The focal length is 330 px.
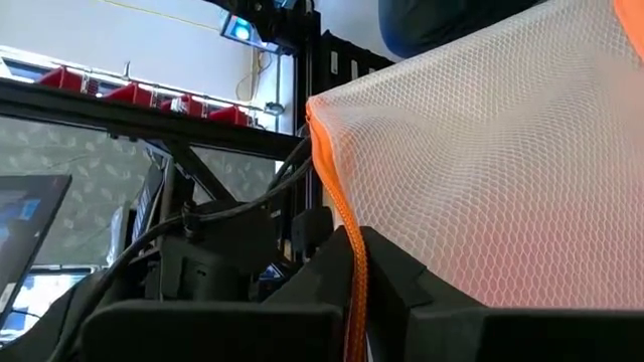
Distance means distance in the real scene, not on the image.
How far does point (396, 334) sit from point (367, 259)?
22 millimetres

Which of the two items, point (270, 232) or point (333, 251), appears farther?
point (270, 232)

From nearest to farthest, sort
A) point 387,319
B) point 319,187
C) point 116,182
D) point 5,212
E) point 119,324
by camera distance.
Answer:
1. point 119,324
2. point 387,319
3. point 319,187
4. point 5,212
5. point 116,182

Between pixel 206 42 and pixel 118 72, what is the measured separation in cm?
67.3

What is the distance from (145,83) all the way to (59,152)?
0.906 metres

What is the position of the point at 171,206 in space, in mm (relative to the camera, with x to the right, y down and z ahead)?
(-334, 49, 707)

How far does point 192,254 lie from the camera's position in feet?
0.740

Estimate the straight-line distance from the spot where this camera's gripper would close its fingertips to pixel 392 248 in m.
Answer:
0.027

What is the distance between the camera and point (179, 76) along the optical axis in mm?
2416

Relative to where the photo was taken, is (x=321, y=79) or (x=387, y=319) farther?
(x=321, y=79)

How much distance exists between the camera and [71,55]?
2093 millimetres

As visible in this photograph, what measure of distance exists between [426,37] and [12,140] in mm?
1815

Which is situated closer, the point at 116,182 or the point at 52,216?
the point at 52,216

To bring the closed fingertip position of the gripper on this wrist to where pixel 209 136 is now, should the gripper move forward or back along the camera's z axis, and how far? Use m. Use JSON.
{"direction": "forward", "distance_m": 0.333}

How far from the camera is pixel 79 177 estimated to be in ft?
5.206

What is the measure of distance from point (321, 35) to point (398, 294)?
599mm

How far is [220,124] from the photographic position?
1.479ft

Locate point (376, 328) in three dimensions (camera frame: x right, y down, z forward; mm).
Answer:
(12, 34, 77)

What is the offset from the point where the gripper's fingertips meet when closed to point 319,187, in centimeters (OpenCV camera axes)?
(-1.9, -1.4, 41.7)

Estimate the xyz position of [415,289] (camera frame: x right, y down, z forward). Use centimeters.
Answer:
(1.8, 2.0, 6.3)

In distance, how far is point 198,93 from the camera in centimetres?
250.2

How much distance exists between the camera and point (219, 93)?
102.04 inches

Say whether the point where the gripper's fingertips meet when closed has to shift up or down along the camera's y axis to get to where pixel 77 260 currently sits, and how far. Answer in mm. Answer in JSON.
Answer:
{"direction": "down", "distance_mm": 362}

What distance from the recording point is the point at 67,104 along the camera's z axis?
369mm

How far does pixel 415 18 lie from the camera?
619 millimetres

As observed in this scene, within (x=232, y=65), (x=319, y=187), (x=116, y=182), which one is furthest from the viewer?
(x=232, y=65)

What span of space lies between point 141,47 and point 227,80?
63.0cm
